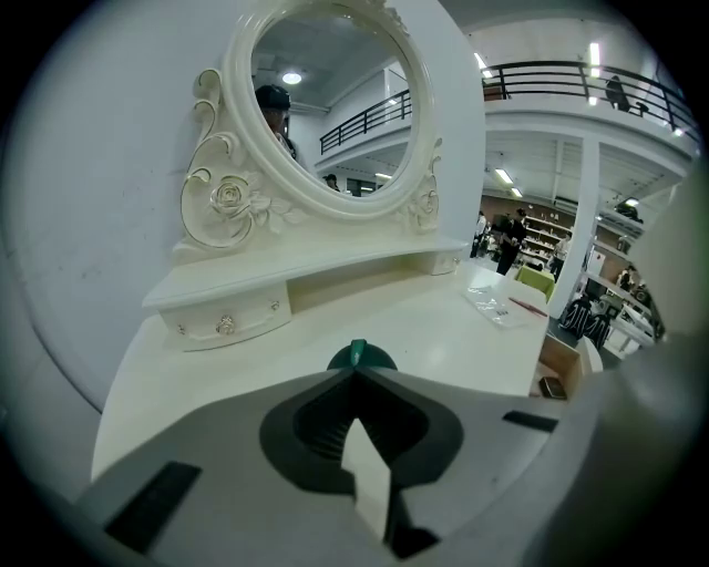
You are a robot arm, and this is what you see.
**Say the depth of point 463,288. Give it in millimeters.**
381 millimeters.

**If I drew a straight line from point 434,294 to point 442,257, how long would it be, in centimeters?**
14.2 centimeters.

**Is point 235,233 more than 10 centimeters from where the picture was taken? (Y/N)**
Y.

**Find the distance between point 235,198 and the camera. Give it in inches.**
8.4 inches.

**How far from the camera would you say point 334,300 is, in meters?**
0.316 meters.

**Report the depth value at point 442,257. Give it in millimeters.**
431 millimeters.

